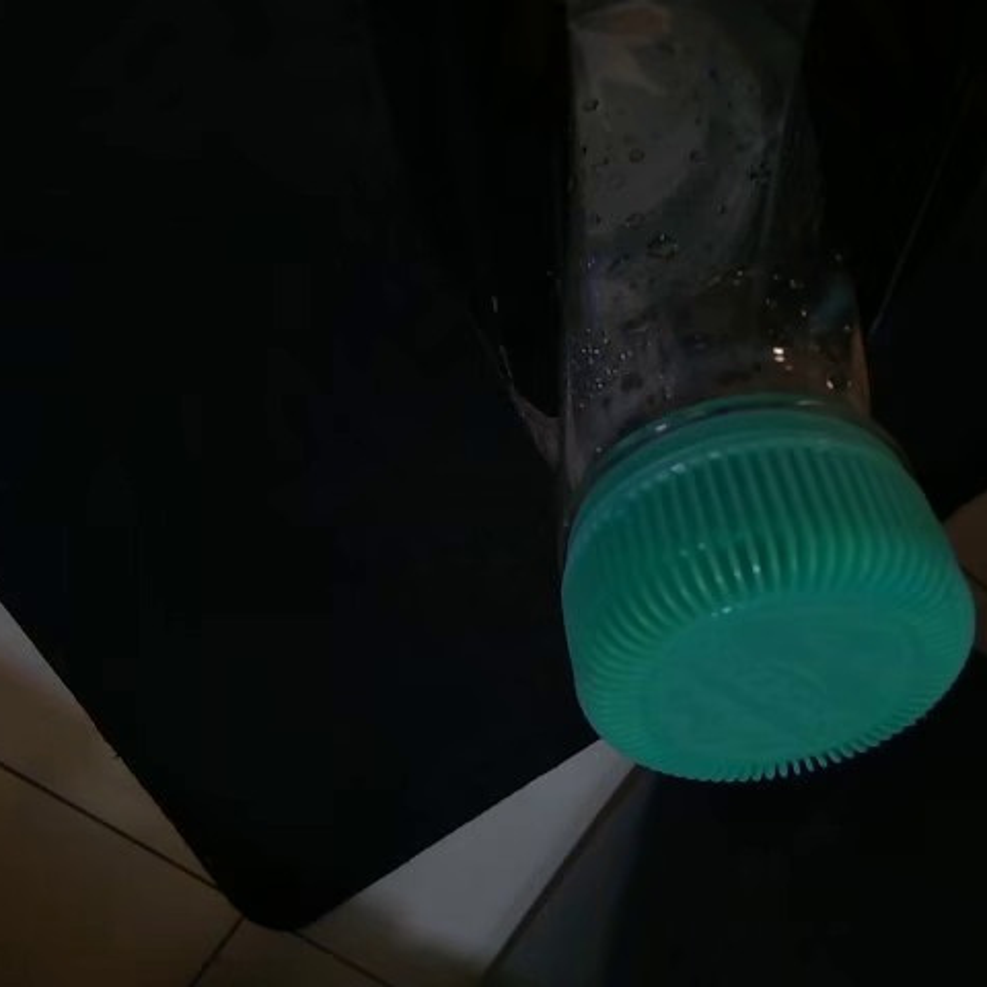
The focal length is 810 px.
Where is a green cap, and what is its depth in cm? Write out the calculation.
Position in the image: (772, 615)
Endpoints: (569, 630), (952, 553)
Apparent span = √((952 - 569)² + (630 - 553)²) = 391 px
True span ≈ 3.3 cm
Depth = focal length × true span / apparent span = 810 × 3.3 / 391 = 6.8 cm
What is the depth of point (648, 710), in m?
0.069
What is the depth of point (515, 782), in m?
0.685
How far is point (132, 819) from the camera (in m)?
0.641
